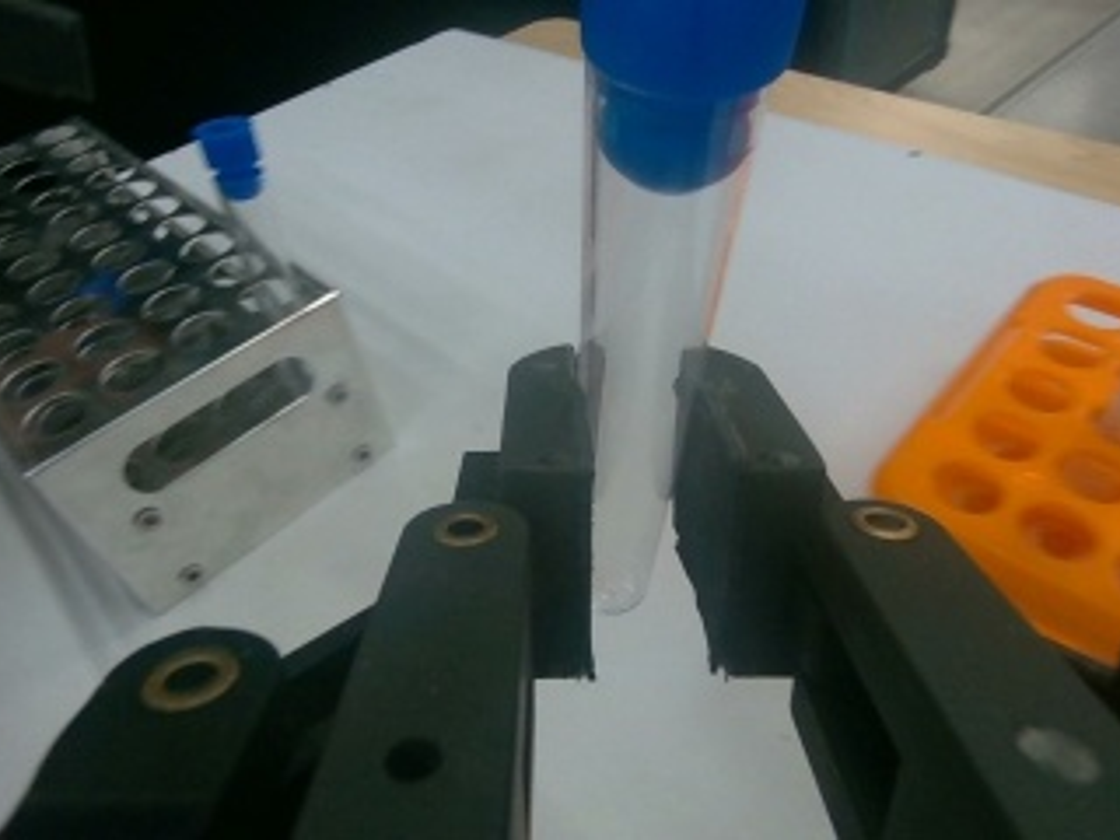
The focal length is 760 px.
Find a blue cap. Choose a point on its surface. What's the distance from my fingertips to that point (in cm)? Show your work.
Where the fingertips would meet: pixel (633, 464), depth ≈ 11.2 cm
Blue cap: pixel (225, 134), depth ≈ 21.2 cm
Ahead = object depth − fingertip depth = 21.2 − 11.2 = 10.0 cm
Right of the fingertips ≈ -10.6 cm
Down from the fingertips ≈ -8.6 cm
Straight-line distance = √(ahead² + right² + down²) = √(10.0² + (-10.6)² + (-8.6)²) = 16.9 cm
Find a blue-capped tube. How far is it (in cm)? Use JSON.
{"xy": [691, 57], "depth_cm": 5.2}
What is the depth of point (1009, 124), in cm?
45.7
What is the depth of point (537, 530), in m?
0.078
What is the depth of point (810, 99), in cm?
50.5
